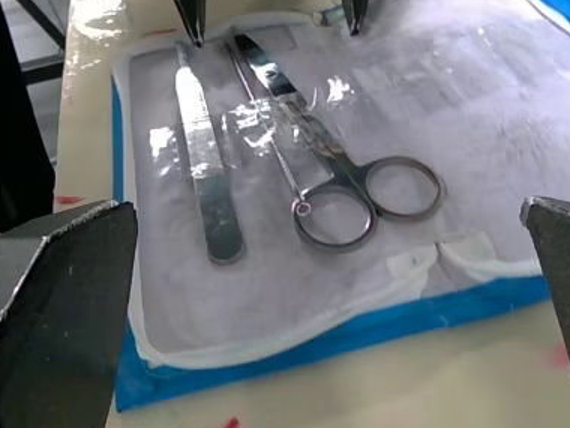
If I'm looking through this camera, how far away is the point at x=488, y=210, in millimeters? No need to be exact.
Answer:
162
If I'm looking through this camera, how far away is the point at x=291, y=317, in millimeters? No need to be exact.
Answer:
150
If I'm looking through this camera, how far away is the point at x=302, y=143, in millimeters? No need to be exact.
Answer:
191
